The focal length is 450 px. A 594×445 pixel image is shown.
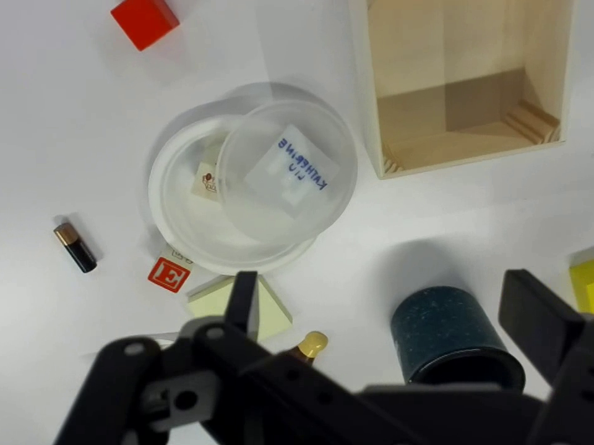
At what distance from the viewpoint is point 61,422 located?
548 millimetres

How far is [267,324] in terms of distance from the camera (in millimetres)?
459

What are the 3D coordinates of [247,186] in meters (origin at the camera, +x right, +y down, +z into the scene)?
(-0.040, -0.029, 0.367)

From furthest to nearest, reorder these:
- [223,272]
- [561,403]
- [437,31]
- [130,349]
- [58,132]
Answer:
[223,272]
[58,132]
[437,31]
[130,349]
[561,403]

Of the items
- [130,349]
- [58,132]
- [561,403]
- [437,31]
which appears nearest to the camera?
[561,403]

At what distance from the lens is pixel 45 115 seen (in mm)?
363

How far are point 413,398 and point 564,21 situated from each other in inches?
11.71

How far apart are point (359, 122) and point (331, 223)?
0.296ft

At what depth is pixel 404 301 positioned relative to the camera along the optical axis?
46.4 cm

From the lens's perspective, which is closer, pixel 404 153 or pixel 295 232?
pixel 404 153

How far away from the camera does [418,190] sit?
408 mm

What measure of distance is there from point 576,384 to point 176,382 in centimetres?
8.7

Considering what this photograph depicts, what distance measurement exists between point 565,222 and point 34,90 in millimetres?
479

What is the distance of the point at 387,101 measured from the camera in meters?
0.36

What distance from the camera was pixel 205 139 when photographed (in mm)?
371

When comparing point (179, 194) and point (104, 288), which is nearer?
point (179, 194)

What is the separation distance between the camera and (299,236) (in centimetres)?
40.7

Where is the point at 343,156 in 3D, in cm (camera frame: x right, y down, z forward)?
(3.9, -5.6, 38.2)

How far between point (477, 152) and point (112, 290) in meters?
0.36

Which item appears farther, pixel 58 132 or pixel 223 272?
pixel 223 272

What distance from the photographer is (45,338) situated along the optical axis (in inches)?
18.89

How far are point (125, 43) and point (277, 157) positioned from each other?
0.14 metres

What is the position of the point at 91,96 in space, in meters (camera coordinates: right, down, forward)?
(-0.161, -0.099, 0.356)
